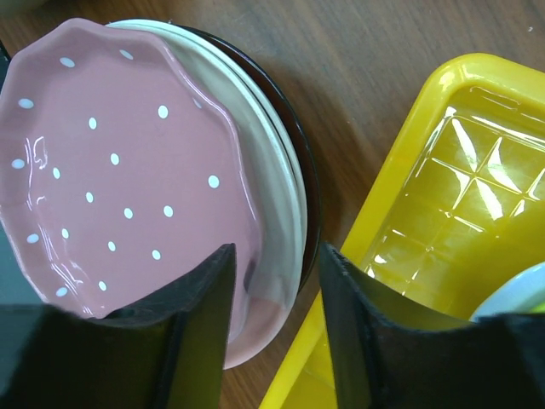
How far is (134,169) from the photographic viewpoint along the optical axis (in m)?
0.18

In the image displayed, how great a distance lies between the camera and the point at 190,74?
0.473ft

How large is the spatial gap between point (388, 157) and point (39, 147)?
0.21m

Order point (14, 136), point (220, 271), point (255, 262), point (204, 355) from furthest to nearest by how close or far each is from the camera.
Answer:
1. point (14, 136)
2. point (255, 262)
3. point (220, 271)
4. point (204, 355)

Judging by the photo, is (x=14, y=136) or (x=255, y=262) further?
(x=14, y=136)

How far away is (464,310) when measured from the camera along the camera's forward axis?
210 millimetres

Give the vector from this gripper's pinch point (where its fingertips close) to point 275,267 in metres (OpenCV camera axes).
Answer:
(0.000, 0.010, 0.012)

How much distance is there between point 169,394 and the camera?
6.7 cm

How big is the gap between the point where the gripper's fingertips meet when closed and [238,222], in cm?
2.4

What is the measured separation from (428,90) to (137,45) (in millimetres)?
129

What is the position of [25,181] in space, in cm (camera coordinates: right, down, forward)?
(-16.6, -1.8, 21.6)

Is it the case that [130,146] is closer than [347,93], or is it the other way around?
[130,146]

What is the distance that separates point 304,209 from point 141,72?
0.339 ft

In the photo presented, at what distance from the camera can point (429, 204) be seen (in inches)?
7.95

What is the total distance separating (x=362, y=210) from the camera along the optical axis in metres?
0.16

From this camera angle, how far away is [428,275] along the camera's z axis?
213 mm

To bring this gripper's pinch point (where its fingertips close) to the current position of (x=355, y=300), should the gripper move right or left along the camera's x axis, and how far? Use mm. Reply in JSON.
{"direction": "right", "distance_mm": 20}

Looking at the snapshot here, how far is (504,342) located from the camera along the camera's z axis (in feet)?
0.10

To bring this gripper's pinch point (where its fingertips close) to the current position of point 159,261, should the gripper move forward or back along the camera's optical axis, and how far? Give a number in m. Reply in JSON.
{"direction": "forward", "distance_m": 0.042}

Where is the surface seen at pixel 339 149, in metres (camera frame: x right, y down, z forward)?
(0.039, -0.039, 0.215)

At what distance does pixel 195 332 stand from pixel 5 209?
0.708 ft

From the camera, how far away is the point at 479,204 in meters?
0.19

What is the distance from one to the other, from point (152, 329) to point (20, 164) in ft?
0.72

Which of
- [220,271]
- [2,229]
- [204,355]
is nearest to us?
[204,355]

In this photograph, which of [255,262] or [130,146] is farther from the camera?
[130,146]

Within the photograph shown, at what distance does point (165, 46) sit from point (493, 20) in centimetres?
16.5

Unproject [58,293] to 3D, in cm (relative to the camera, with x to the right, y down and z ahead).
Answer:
(-15.1, 5.7, 22.6)
